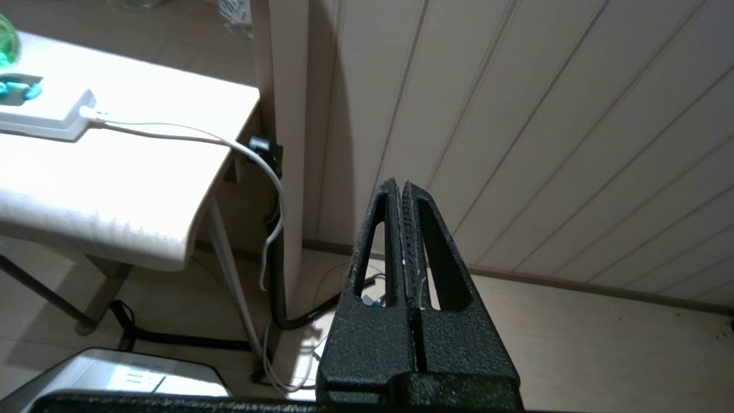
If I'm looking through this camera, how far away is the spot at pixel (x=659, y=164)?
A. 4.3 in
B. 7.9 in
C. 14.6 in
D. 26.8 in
D. 26.8 in
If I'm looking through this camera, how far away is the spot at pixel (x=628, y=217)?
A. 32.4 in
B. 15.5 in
A. 32.4 in
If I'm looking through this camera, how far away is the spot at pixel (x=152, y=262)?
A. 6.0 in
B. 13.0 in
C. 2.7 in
B. 13.0 in
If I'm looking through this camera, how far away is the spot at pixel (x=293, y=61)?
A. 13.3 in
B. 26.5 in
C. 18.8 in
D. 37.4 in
C. 18.8 in
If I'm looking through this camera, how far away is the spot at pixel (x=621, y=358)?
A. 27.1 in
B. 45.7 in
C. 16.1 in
B. 45.7 in
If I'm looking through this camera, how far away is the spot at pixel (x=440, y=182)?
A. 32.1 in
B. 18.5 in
A. 32.1 in
